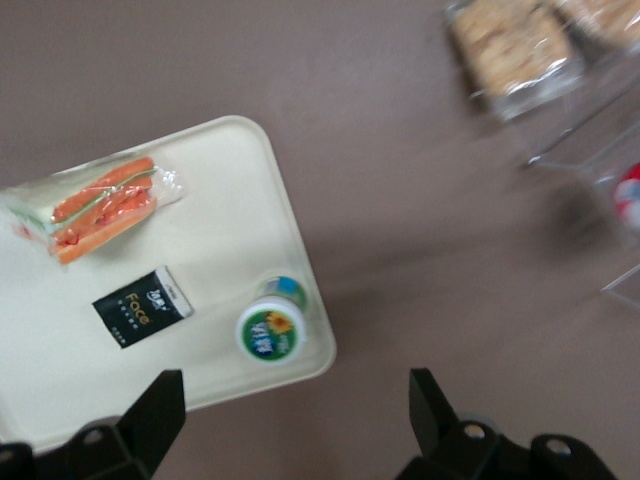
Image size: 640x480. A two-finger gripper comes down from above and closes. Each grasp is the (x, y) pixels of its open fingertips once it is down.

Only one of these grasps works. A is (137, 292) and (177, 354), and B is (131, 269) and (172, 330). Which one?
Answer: B

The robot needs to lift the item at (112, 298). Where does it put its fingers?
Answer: [[128, 270], [168, 334]]

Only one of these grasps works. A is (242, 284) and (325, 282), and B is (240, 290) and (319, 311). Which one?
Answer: B

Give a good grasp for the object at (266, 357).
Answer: [[233, 305], [316, 332]]

